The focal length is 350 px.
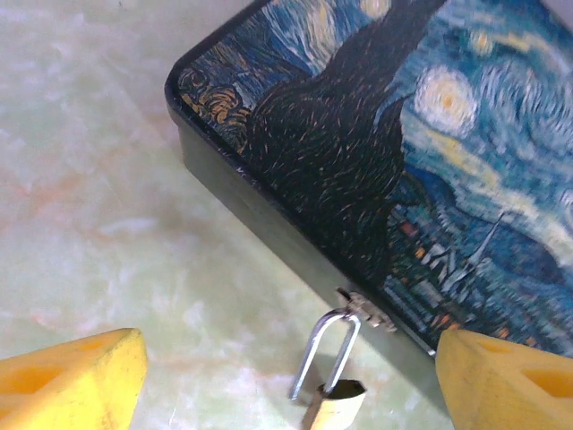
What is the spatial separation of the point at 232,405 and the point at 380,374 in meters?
0.091

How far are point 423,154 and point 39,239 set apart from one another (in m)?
0.198

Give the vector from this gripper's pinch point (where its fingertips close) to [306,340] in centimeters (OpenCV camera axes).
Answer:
(1.1, 4.5, 11.4)

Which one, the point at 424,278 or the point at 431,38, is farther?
the point at 431,38

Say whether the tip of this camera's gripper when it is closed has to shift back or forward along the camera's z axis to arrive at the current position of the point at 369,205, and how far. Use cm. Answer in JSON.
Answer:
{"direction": "forward", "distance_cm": 4.4}

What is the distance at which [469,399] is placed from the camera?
7.8 centimetres

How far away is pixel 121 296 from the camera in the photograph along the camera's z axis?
191mm

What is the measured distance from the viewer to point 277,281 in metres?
0.211

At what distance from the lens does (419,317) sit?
0.445ft

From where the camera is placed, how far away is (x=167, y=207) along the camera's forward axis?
0.672 ft

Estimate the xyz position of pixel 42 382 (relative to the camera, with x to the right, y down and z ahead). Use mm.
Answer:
(-49, 33, 69)

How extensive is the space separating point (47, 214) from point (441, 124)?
0.675 ft

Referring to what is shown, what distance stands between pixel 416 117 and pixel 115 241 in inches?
6.62

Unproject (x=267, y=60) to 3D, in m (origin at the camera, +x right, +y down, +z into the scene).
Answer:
(-0.008, -0.063, 0.143)

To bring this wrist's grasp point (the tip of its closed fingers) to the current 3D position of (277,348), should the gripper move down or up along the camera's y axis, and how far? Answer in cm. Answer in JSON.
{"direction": "down", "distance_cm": 4.8}

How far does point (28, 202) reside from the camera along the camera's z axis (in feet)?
0.621

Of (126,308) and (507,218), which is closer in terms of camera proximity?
(507,218)

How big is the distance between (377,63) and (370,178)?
52 mm

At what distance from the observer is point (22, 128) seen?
0.195 m

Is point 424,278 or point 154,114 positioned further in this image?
point 154,114

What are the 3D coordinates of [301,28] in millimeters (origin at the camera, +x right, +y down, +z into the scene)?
(6, -79, 149)

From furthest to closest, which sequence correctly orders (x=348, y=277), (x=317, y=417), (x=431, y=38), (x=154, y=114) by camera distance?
(x=154, y=114) > (x=317, y=417) > (x=431, y=38) > (x=348, y=277)

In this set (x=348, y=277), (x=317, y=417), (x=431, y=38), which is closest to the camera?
(x=348, y=277)

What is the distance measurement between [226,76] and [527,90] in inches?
5.60

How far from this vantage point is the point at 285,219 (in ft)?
0.452

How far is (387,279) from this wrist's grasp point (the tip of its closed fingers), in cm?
5.6

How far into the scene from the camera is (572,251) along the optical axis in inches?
6.17
